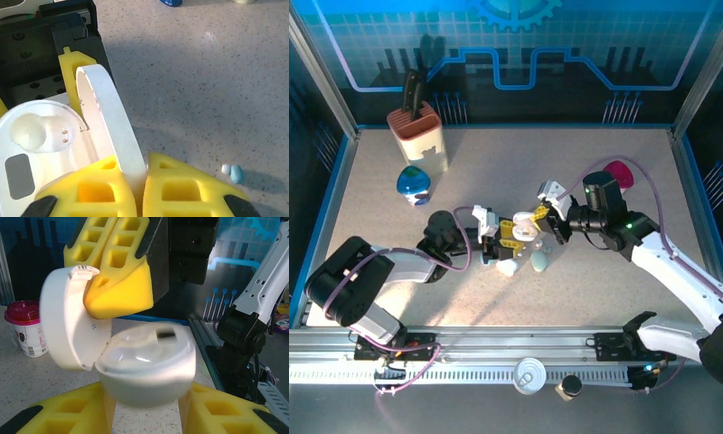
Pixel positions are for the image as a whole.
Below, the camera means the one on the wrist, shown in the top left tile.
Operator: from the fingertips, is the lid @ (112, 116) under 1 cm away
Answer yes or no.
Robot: no
